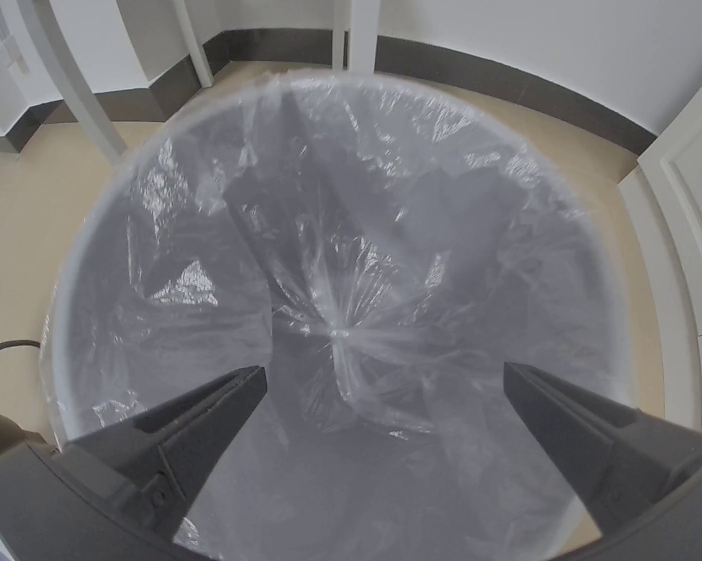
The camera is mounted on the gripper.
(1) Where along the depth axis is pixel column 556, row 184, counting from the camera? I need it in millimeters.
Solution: Somewhere near 90 mm.
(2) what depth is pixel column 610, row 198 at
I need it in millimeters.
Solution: About 389 mm.
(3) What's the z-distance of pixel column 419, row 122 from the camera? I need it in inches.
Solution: It's roughly 4.4 in from the lens.
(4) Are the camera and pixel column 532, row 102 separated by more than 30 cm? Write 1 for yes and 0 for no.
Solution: 1
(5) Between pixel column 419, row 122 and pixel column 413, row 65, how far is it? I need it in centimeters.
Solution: I get 57.1 cm.
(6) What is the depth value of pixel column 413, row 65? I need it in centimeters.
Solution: Depth: 47.5 cm.
